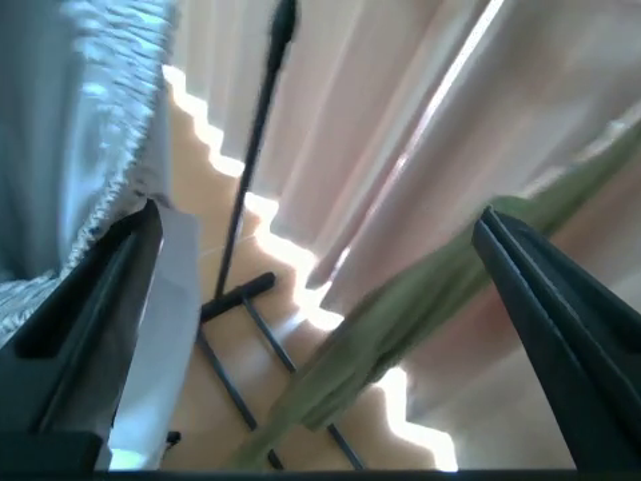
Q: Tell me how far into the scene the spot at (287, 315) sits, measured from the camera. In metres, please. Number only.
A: 1.131
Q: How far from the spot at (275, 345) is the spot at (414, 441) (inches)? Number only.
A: 15.6
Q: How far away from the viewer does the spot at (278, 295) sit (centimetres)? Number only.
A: 115.3
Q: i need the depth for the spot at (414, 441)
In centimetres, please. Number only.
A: 103.7
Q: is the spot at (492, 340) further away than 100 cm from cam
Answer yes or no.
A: No.
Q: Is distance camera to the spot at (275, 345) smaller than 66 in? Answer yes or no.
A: Yes.
